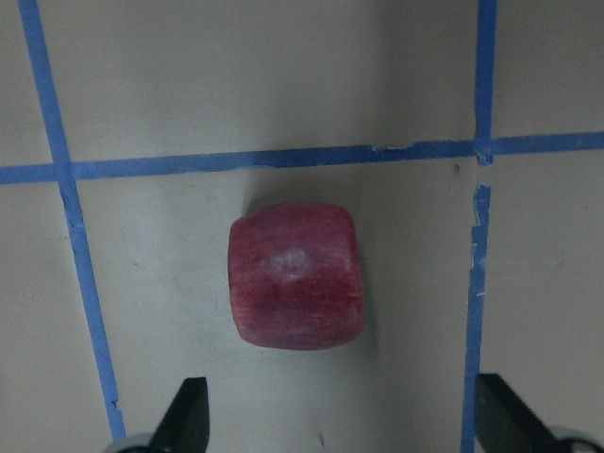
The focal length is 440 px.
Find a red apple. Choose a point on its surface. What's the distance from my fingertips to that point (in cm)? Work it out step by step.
Where the fingertips would meet: pixel (338, 385), depth ≈ 16.0 cm
Red apple: pixel (294, 266), depth ≈ 19.8 cm
Forward = object depth - fingertip depth = 19.8 - 16.0 = 3.8 cm
Right of the fingertips ≈ -1.7 cm
Down from the fingertips ≈ -4.0 cm
Straight-line distance = √(forward² + right² + down²) = √(3.8² + (-1.7)² + (-4.0)²) = 5.8 cm
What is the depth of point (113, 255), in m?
0.26
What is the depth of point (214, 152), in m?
0.24
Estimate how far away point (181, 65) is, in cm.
23.1
